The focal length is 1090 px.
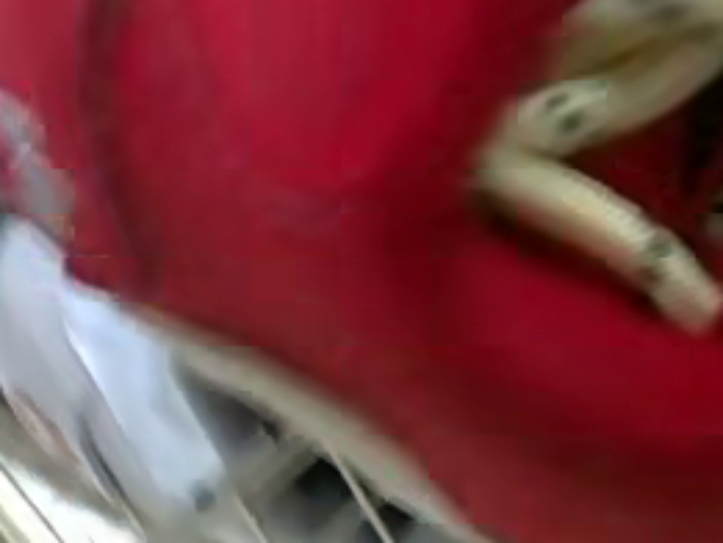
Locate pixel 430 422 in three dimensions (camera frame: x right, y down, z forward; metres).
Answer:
(0.004, 0.009, 0.066)

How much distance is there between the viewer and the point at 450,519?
0.244 ft

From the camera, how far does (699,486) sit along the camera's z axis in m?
0.069

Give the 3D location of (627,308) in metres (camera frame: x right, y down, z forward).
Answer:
(0.016, 0.002, 0.069)

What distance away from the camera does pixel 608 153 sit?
0.068m

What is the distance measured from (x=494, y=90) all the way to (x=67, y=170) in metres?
0.028

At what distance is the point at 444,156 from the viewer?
0.060 meters

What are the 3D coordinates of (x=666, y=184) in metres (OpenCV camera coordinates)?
(0.019, -0.006, 0.071)

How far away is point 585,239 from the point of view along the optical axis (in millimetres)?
68

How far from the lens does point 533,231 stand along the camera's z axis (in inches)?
2.66

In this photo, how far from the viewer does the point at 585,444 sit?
0.066 m

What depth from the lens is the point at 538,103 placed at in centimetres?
6.5

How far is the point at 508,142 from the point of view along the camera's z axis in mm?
66
